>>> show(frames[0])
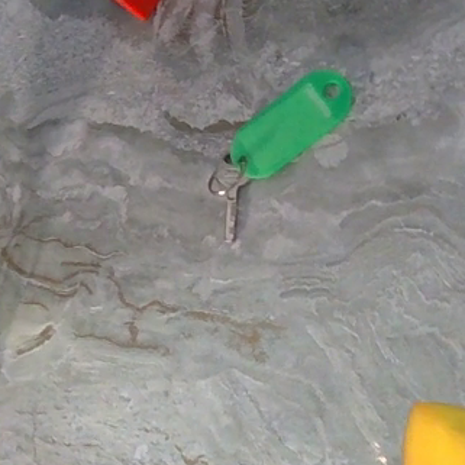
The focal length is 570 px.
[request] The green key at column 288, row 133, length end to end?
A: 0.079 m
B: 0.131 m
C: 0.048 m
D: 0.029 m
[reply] C
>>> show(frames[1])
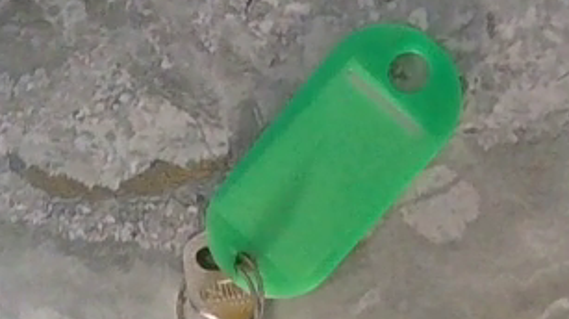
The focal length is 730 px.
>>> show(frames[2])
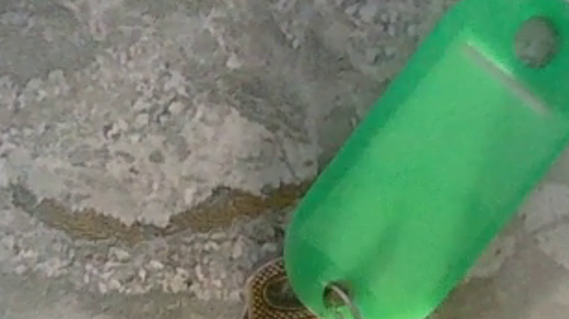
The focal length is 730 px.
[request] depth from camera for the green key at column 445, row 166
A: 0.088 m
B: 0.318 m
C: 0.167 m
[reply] A
